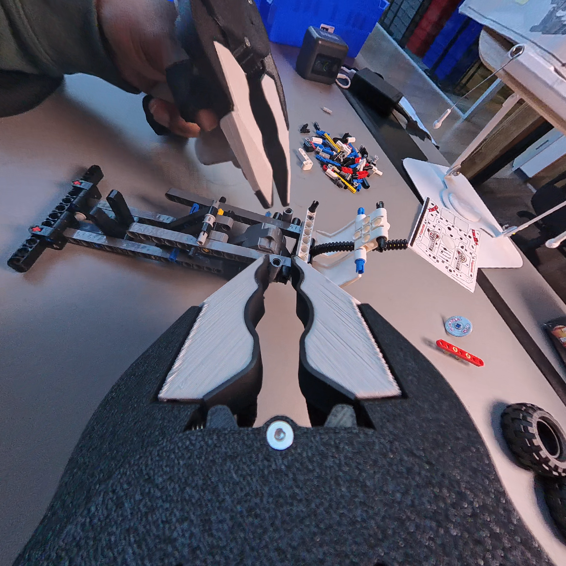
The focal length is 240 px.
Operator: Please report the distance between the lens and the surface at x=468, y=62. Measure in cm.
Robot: 347.8 centimeters
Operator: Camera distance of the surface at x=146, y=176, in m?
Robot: 0.226 meters
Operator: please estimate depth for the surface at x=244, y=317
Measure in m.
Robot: 0.089 meters
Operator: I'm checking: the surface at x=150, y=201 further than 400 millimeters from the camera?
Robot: no
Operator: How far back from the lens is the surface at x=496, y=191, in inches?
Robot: 92.2 inches
